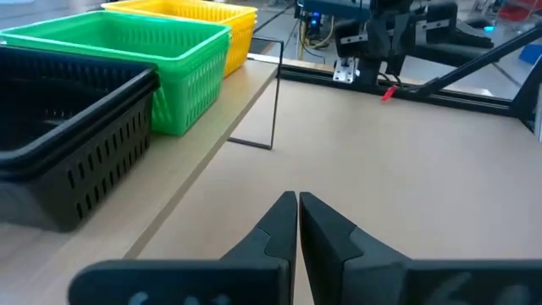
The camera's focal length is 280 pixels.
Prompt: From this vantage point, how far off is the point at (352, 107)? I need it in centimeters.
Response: 63.5 centimeters

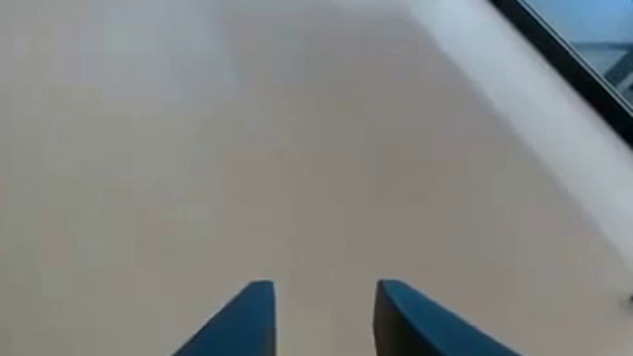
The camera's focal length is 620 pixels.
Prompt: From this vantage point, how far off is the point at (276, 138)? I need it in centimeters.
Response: 34.1 centimeters

